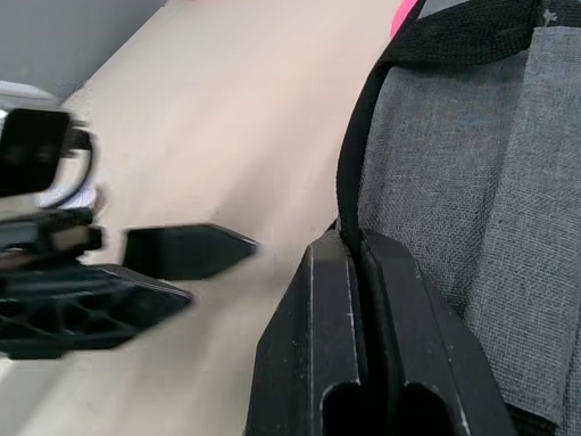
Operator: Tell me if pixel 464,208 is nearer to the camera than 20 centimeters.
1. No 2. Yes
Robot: 2. Yes
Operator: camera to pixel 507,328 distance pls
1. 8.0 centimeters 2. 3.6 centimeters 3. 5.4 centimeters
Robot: 1. 8.0 centimeters
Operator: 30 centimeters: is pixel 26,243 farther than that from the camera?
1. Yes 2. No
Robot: 2. No
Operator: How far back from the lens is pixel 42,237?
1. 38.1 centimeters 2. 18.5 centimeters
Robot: 2. 18.5 centimeters
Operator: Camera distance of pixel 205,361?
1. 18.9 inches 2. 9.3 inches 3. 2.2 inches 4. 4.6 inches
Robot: 2. 9.3 inches
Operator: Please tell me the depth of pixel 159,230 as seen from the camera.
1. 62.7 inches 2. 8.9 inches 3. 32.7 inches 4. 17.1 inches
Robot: 2. 8.9 inches
